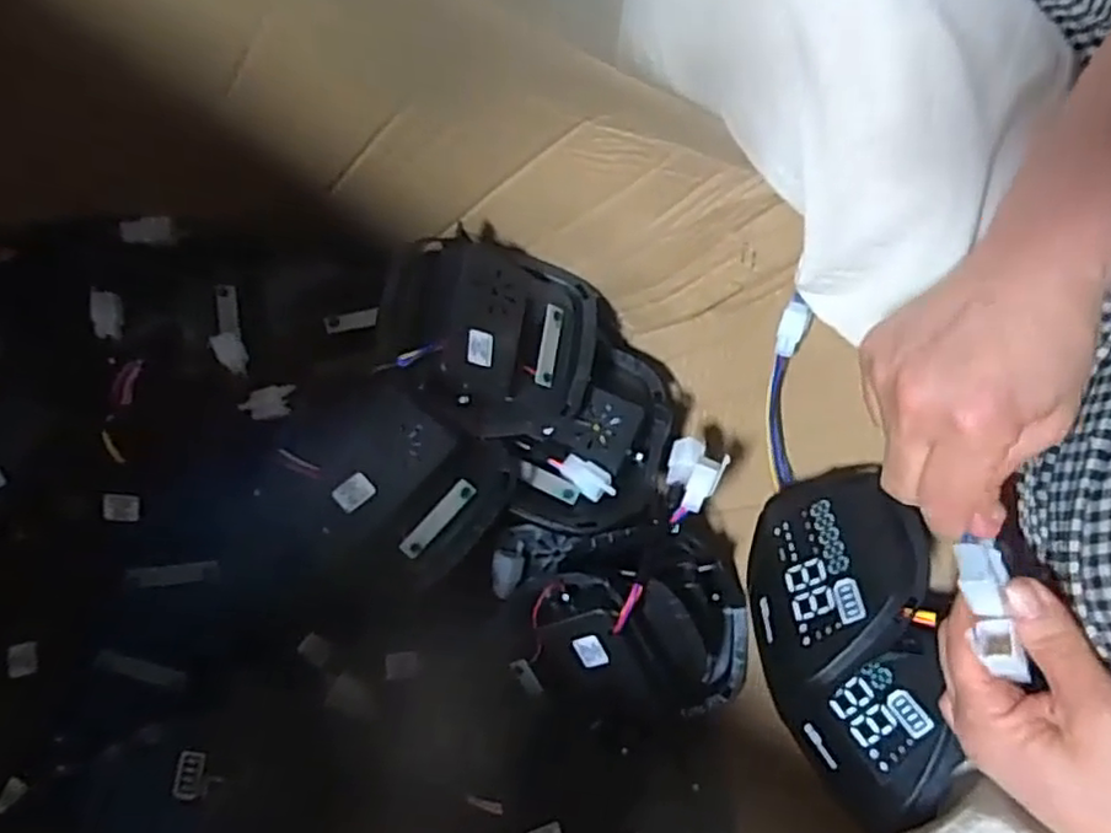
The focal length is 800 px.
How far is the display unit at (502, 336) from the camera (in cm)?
51.1
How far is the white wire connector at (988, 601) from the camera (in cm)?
32.9
